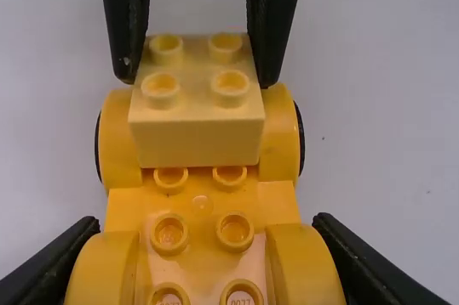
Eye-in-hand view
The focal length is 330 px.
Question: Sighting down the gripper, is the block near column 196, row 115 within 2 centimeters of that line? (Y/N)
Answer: N

